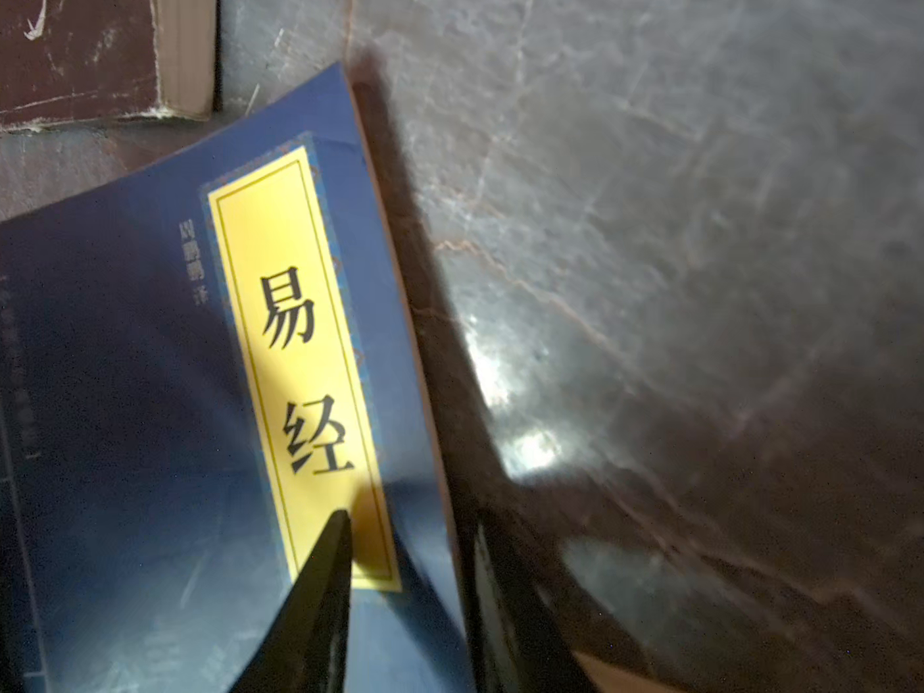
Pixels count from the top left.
Hand placement for shoving the navy book away from the gripper: left or right side of it, from the camera's view?
Right
Suppose the image were accidentally flipped left-to-right. On which side of centre would the navy book then be, left or right?
Right
